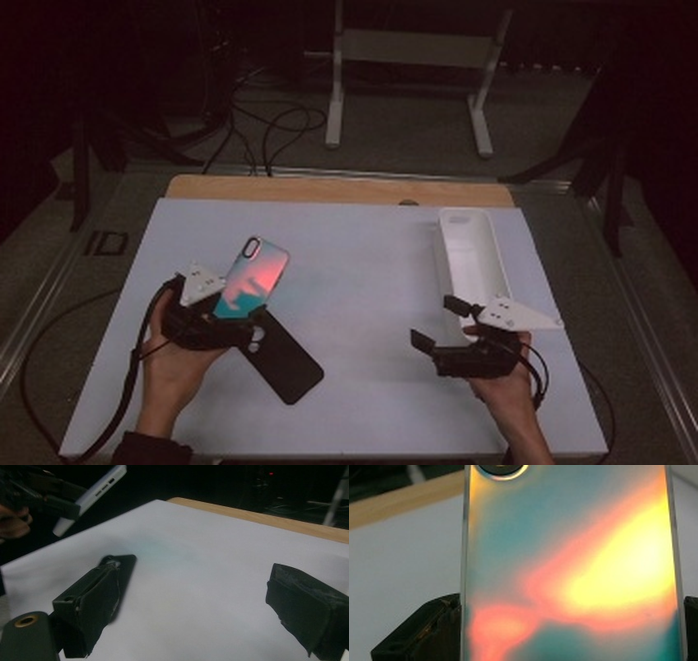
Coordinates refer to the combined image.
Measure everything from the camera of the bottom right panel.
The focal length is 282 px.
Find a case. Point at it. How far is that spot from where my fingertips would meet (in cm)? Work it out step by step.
Where the fingertips would meet: pixel (570, 618), depth: about 11.2 cm
Case: pixel (571, 603), depth: about 8.2 cm
Ahead = object depth - fingertip depth = 8.2 - 11.2 = -3.0 cm
Right of the fingertips: about -0.3 cm
Down from the fingertips: about -0.6 cm
Distance = sqrt(ahead^2 + right^2 + down^2) = sqrt((-3.0)^2 + (-0.3)^2 + (-0.6)^2) = 3.1 cm
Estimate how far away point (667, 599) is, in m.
0.08
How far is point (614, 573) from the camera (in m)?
0.08
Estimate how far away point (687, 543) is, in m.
0.32
